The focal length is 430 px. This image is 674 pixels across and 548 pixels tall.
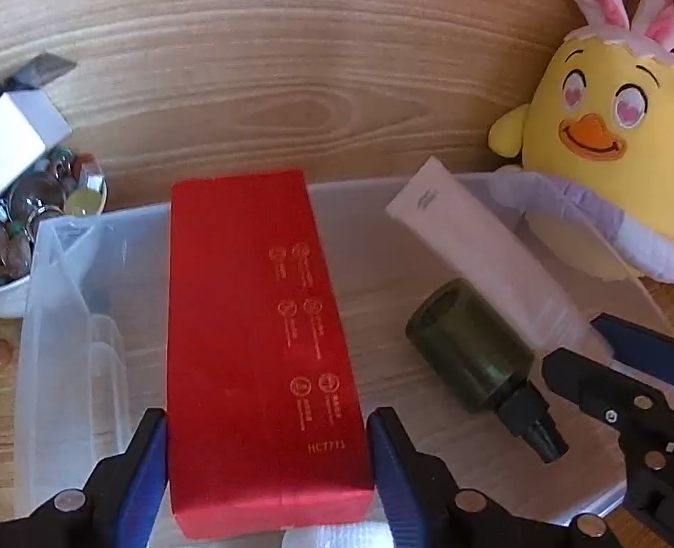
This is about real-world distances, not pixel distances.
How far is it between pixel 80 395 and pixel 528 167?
11.94 inches

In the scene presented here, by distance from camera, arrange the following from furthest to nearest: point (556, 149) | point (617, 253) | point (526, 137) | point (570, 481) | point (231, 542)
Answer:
point (526, 137), point (556, 149), point (617, 253), point (570, 481), point (231, 542)

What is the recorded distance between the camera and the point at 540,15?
262 mm

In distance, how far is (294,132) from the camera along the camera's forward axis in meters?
0.273

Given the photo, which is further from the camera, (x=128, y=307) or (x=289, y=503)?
(x=128, y=307)

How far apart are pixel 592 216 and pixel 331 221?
153mm

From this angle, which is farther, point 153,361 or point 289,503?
point 153,361

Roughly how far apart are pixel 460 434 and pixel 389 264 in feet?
0.310

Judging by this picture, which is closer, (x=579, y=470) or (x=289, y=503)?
(x=289, y=503)

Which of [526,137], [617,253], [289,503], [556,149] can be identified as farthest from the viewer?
[526,137]

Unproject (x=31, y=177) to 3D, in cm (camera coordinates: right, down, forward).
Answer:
(-15.2, -5.4, 17.5)

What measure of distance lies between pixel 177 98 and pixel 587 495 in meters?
0.313

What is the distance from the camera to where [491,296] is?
0.573ft

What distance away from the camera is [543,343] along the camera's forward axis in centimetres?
16.4

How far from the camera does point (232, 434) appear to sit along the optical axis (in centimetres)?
10.4

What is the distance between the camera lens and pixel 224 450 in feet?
0.332

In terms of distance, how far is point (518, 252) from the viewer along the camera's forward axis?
0.580ft

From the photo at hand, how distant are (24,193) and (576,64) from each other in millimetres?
339

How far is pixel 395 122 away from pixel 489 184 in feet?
0.352

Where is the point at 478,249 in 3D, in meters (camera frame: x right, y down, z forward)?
(0.061, -0.011, 0.178)

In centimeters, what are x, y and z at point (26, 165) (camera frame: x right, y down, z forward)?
(-13.2, -5.1, 14.7)

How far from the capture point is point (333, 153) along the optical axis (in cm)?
29.5

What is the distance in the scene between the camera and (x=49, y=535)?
0.174 ft
